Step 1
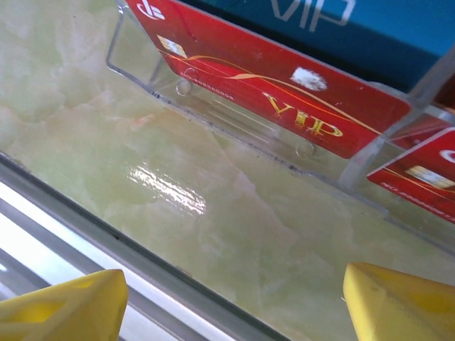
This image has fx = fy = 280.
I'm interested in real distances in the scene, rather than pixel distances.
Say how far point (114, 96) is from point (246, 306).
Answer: about 12.3 cm
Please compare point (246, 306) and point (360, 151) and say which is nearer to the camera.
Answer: point (360, 151)
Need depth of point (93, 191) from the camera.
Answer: about 14.9 cm
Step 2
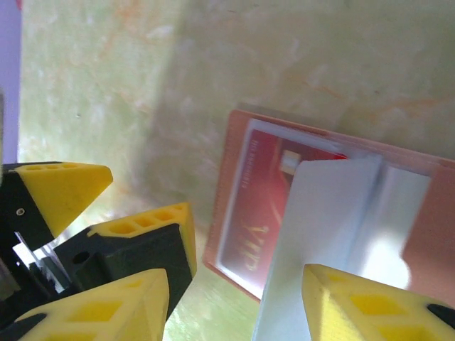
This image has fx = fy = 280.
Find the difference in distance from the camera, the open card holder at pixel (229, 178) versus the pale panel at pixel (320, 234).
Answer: about 6.2 cm
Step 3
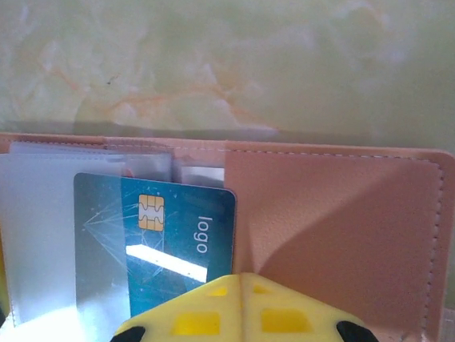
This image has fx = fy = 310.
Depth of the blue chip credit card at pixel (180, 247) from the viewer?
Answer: about 9.7 cm
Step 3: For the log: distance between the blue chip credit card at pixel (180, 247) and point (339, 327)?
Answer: about 5.2 cm
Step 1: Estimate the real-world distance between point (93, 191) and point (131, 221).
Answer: about 2.8 cm
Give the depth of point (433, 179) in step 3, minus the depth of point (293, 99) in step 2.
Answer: -6.8 cm
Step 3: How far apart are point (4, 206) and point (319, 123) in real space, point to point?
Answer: about 11.5 cm
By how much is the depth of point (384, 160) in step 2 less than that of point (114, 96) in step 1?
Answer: 2.3 cm
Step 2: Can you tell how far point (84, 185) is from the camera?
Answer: about 21.2 cm
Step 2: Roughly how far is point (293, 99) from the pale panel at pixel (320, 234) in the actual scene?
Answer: about 7.1 cm
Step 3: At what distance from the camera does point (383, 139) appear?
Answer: about 8.0 cm
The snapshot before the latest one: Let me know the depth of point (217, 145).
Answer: about 17.7 cm
